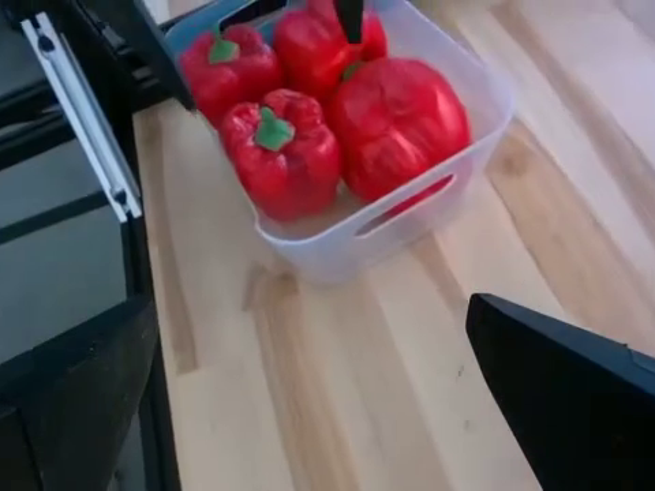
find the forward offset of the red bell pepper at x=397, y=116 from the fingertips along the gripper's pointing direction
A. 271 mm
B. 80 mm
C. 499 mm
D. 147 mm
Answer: D
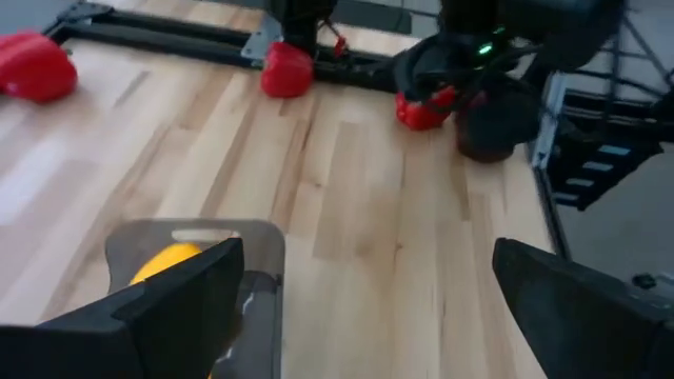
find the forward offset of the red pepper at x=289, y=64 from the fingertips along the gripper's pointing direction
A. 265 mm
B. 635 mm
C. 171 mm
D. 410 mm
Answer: D
